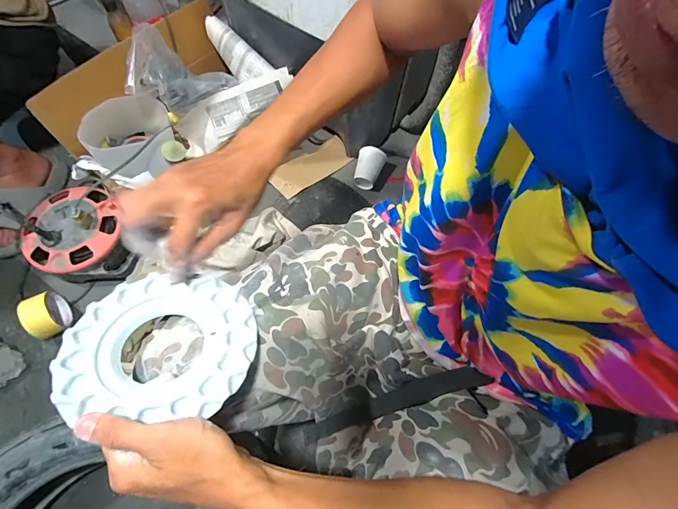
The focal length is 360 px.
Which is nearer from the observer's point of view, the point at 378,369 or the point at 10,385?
the point at 378,369

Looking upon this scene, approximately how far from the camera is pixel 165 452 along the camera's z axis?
0.26m

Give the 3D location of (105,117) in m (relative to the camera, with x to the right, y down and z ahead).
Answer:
(-0.497, -0.293, 0.779)

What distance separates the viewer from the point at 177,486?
0.834 ft

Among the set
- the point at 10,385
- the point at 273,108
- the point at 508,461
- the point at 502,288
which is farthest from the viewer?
the point at 10,385

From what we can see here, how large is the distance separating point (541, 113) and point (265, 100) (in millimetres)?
684

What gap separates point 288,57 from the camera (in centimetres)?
85.4

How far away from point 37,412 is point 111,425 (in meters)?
0.64

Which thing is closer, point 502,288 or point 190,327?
point 502,288

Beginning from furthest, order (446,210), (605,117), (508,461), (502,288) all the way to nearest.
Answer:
(508,461), (446,210), (502,288), (605,117)

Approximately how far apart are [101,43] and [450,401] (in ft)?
4.79

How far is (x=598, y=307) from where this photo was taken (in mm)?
211

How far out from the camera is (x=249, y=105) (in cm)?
76.4

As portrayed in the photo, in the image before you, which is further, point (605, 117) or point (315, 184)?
point (315, 184)

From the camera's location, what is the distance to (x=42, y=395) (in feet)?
2.35

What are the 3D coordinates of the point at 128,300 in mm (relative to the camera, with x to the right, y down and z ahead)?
(-207, 46, 360)

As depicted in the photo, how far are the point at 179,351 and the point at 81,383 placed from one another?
0.08 metres

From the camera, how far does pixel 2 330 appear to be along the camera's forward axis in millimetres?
767

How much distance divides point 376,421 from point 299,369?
0.449 feet

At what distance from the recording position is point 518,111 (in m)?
0.18

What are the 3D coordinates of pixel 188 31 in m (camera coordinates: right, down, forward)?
(-0.347, -0.514, 0.843)

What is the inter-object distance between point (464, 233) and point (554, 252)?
11.3 centimetres

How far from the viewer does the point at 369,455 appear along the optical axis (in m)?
0.41
